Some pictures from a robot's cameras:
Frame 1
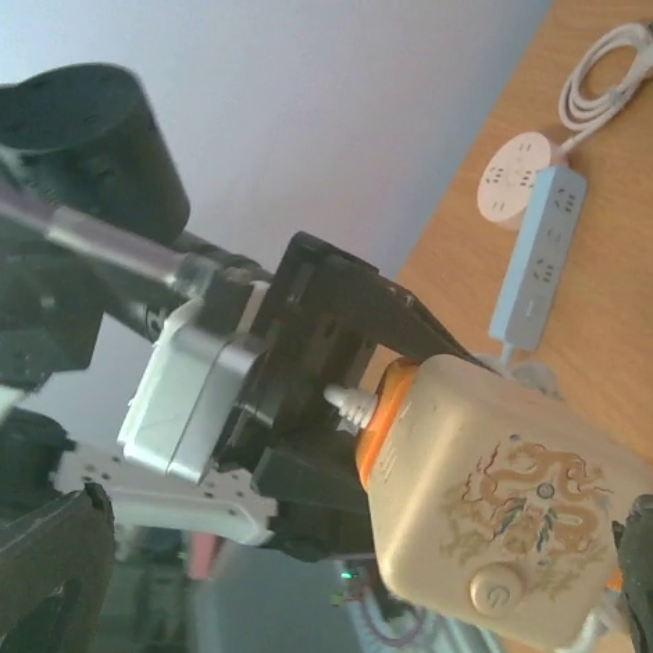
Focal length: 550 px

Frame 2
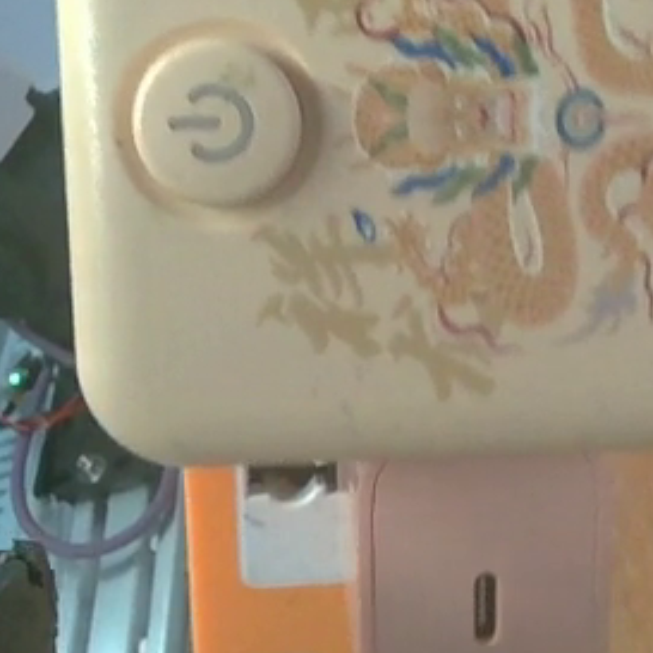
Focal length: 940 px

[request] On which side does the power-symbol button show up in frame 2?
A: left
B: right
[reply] A
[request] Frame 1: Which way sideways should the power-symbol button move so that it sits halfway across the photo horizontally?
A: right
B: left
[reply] B
